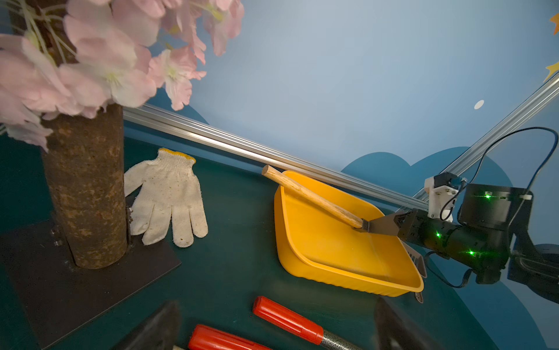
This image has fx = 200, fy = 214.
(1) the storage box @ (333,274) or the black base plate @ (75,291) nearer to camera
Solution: The black base plate
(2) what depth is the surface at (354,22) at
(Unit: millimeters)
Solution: About 363mm
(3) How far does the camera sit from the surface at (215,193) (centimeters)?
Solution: About 40.9cm
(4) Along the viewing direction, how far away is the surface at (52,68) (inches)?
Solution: About 3.5in
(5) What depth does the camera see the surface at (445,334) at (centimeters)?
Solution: About 45.4cm
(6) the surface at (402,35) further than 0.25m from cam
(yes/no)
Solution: Yes
